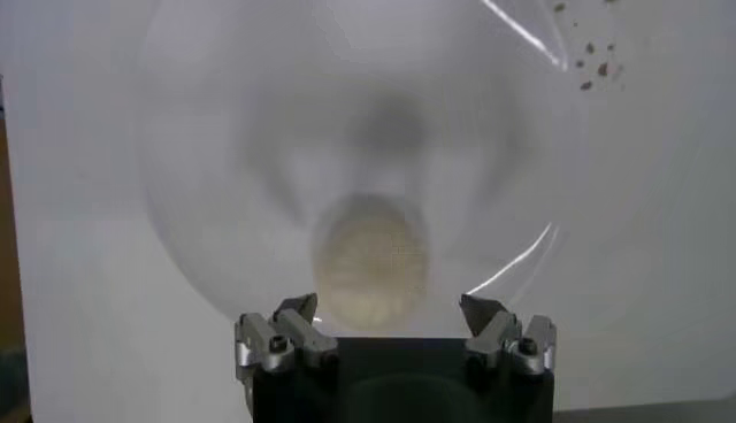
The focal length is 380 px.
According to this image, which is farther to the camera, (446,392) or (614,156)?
(614,156)

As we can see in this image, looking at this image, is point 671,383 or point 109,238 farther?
point 671,383

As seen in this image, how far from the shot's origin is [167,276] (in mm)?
285

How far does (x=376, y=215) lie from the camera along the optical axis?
29.2 cm

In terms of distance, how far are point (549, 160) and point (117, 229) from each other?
329 millimetres

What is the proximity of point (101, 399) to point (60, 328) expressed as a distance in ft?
0.205

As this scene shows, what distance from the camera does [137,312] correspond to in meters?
0.285

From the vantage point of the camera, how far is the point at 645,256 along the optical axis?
1.068 ft

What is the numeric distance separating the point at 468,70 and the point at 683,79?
0.187 meters

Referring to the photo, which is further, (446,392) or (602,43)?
(602,43)

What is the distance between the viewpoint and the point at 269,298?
0.290m

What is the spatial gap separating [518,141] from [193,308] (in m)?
0.279

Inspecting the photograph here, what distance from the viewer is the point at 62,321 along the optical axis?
0.281 meters

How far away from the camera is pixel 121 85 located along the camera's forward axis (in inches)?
10.62

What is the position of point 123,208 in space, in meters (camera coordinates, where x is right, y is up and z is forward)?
(-0.182, 0.005, 0.278)

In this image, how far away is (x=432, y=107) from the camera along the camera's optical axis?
28.9 cm

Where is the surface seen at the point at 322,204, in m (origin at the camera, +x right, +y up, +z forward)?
(-0.038, 0.009, 0.289)

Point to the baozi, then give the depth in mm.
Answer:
(370, 259), 295 mm
